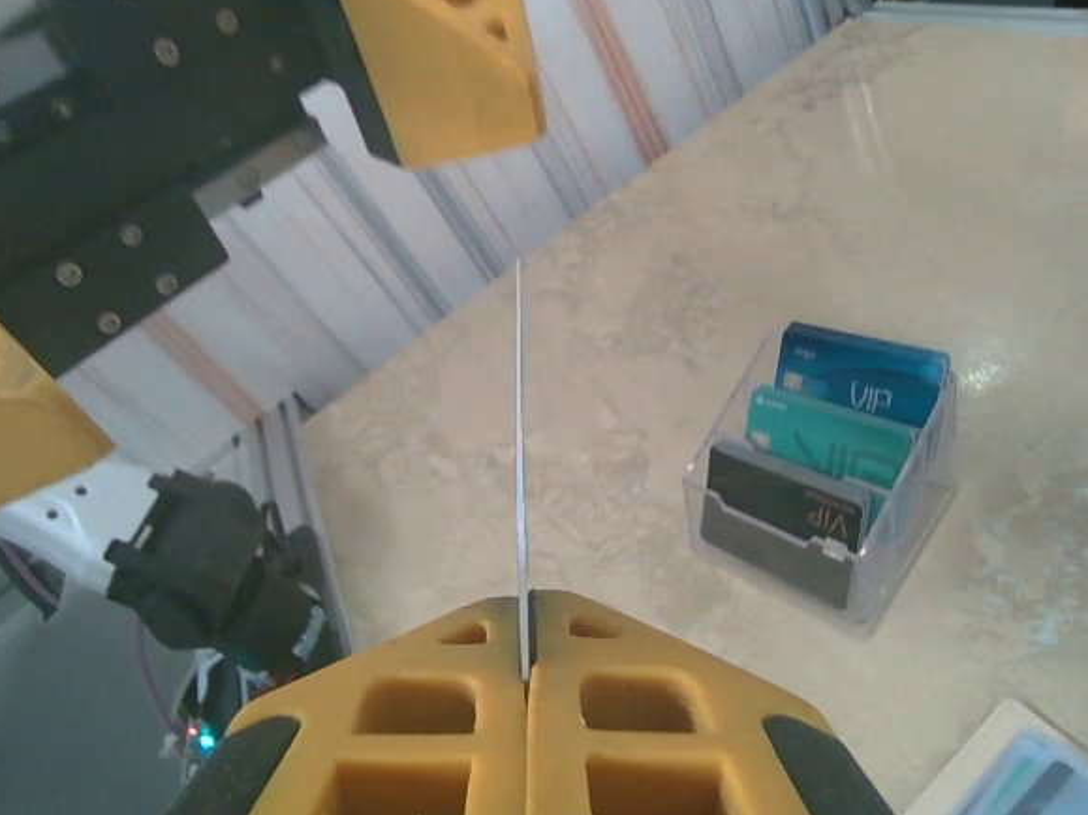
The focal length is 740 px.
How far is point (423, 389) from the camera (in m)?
0.675
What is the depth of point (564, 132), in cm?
77.4
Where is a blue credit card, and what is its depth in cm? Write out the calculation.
Location: (872, 376)
Edge pixels: (778, 359), (940, 391)
Size in pixels = √((940 - 778)² + (391 - 359)²) = 165 px
True size ≈ 8.4 cm
Distance = focal length × true size / size in pixels = 740 × 8.4 / 165 = 37.7 cm
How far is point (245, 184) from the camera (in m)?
0.194
